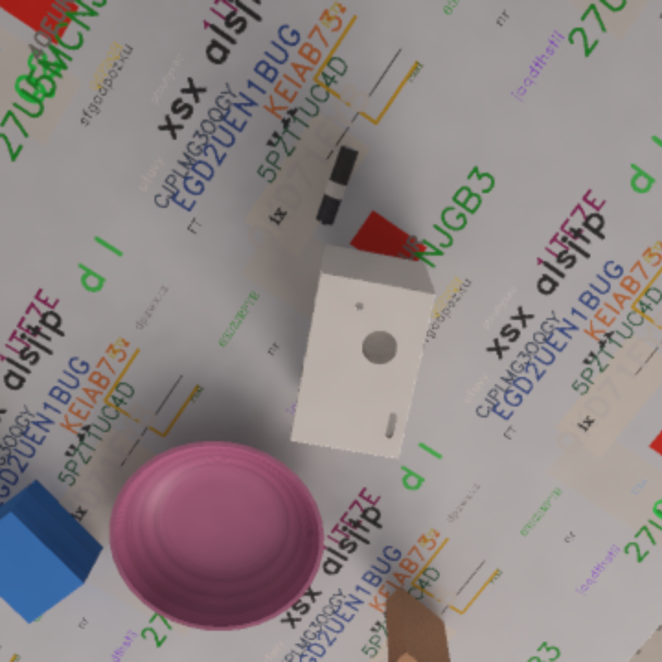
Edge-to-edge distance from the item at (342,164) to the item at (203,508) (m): 0.14
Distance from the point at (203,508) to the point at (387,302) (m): 0.20
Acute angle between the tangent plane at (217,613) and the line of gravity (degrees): 40
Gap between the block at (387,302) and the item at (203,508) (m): 0.03
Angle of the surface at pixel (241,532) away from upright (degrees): 90
